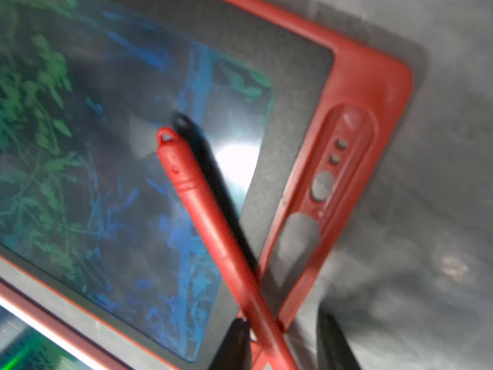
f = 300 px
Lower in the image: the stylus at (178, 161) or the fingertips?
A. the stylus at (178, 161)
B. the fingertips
B

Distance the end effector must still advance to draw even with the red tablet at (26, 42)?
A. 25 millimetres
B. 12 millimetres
A

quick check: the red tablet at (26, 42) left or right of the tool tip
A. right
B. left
B

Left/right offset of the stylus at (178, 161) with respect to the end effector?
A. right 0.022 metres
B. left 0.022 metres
B

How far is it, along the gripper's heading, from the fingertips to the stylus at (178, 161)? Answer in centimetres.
0.6 centimetres.

